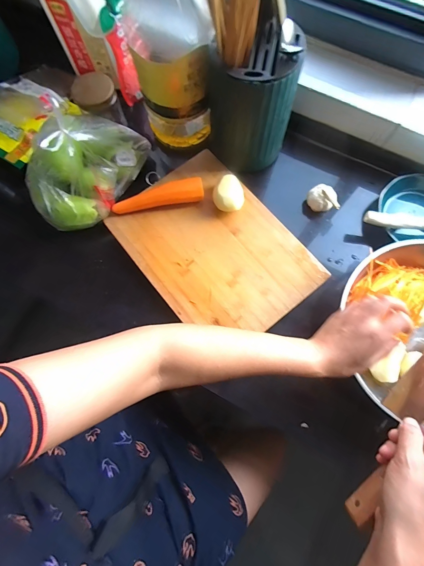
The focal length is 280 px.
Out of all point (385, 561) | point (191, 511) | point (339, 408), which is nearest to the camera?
point (385, 561)

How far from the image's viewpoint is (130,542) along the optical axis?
35.9 centimetres

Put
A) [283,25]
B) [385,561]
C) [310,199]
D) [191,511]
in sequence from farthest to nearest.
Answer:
[310,199], [191,511], [283,25], [385,561]

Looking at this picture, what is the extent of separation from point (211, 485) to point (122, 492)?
0.20 meters

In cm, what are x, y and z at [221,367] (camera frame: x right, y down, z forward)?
(1.0, 9.1, 30.4)

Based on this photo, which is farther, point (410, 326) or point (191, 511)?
point (191, 511)

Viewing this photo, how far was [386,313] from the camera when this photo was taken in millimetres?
368

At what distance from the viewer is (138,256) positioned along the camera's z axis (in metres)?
0.54

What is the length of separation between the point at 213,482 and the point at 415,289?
0.50 metres

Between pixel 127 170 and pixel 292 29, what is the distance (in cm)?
35.6

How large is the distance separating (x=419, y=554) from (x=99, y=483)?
1.191ft

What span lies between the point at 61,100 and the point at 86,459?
27.19 inches

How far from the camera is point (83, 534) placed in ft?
1.07

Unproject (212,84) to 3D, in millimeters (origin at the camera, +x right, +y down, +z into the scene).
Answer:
(1, -348, 496)

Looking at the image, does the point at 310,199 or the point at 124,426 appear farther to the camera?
the point at 310,199

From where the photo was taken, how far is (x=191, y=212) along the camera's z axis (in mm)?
565

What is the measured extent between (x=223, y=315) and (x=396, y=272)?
318 mm

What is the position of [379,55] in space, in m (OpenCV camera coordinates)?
(0.323, -0.438, 0.546)

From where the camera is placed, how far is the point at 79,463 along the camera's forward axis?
0.39 metres

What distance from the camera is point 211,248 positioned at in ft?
1.79

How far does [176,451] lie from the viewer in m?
0.54

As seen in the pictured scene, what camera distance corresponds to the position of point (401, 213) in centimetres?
57.1
